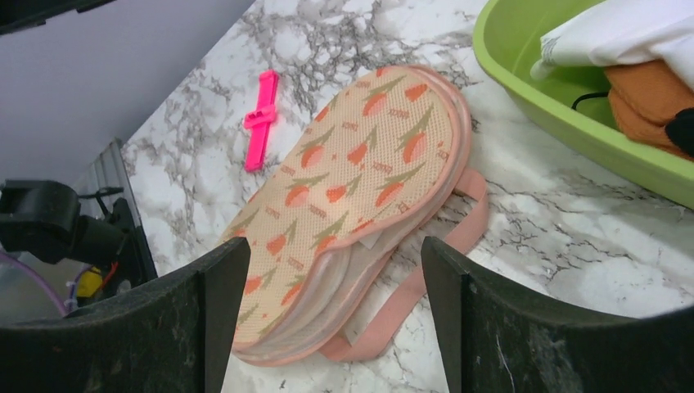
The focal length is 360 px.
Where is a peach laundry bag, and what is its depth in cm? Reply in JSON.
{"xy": [371, 171], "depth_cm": 32.5}
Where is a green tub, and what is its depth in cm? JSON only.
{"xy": [514, 20], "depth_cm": 28.0}
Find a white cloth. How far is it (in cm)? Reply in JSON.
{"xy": [628, 32], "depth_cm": 20.3}
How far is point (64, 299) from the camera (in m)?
0.538
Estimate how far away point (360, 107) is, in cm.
35.6
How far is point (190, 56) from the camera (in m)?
0.692
